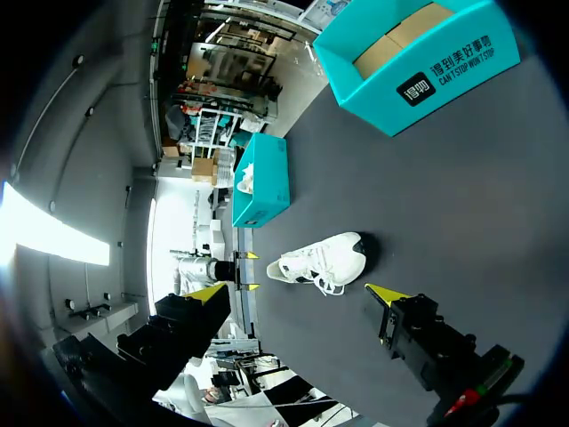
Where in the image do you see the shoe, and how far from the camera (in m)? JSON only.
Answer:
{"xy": [323, 261], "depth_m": 0.377}

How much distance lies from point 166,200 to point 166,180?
607mm

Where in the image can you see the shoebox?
(420, 60)

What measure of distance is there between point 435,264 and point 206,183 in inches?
214.71

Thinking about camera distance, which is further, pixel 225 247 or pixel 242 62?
pixel 242 62

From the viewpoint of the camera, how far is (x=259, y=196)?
1.997ft

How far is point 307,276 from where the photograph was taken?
401 millimetres

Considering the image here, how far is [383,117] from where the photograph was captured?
259 millimetres

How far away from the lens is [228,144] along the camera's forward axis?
12.499 feet

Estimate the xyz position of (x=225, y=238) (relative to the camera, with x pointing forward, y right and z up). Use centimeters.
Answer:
(204.5, -82.8, -22.8)

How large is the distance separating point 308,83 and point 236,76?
2.851 m

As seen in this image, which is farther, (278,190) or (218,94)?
(218,94)

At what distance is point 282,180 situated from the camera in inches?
26.45

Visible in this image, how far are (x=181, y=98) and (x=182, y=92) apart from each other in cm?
12.5

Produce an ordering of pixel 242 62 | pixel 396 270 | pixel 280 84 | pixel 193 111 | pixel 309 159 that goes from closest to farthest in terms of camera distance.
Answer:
pixel 396 270, pixel 309 159, pixel 193 111, pixel 280 84, pixel 242 62

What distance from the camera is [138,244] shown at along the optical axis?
11.657 ft

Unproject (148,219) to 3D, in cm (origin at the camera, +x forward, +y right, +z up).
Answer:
(385.4, -396.4, -0.4)

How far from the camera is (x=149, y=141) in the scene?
3.321 meters

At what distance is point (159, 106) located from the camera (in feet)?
9.357
